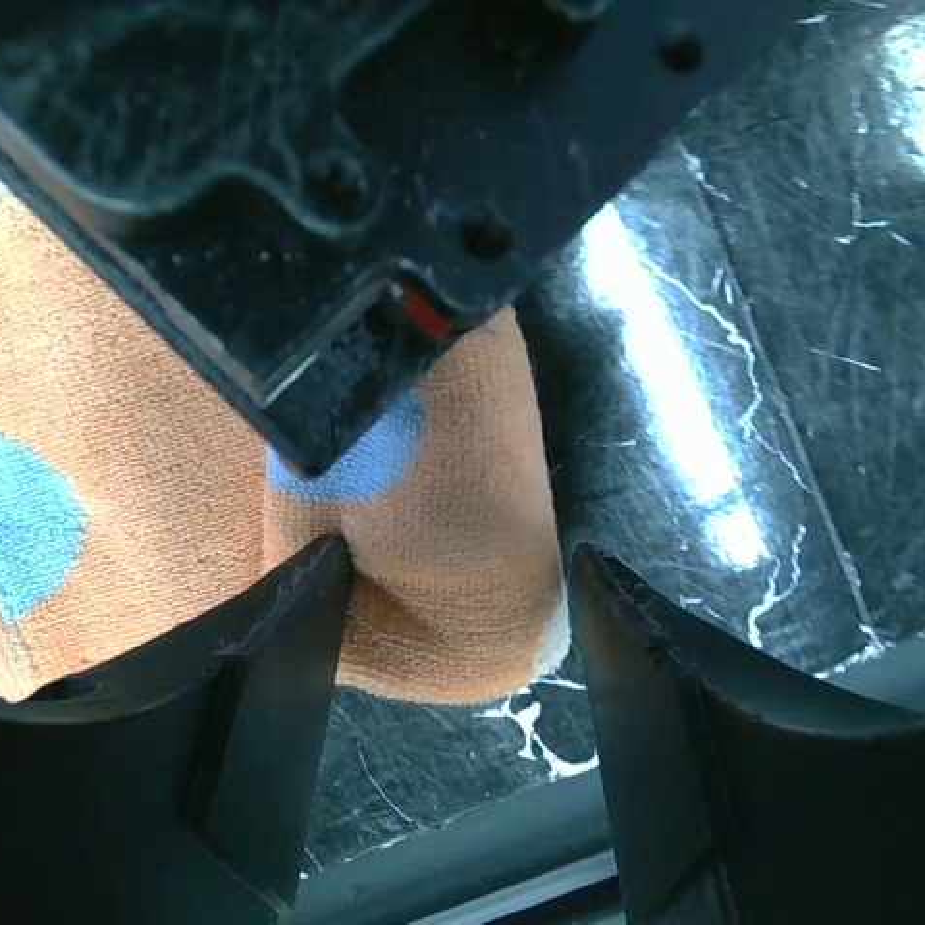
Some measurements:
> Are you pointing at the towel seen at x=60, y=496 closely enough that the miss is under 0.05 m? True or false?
False
